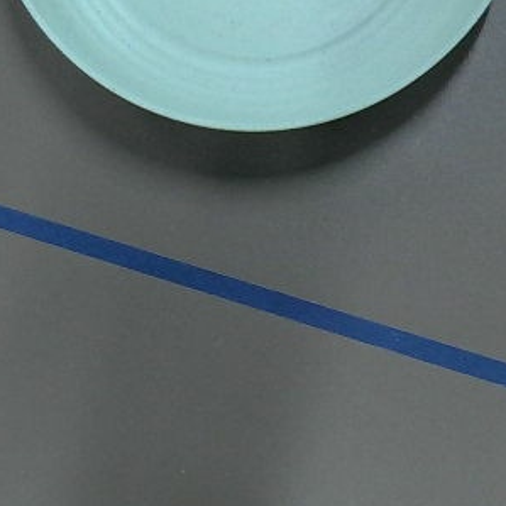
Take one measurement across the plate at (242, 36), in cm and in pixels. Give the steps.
Physical size ≈ 17.2 cm
Edges: (49, 36), (462, 36)
Size in pixels = 462 − 49 = 413 px
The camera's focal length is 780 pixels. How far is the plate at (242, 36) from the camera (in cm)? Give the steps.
Depth = focal length × physical size ÷ size in pixels = 780 × 17.2 ÷ 413 = 32.5 cm
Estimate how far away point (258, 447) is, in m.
0.355
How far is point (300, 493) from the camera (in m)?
0.355
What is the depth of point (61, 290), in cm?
35.7
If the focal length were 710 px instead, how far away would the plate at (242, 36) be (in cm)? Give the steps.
Depth = focal length × physical size ÷ size in pixels = 710 × 17.2 ÷ 413 = 29.6 cm
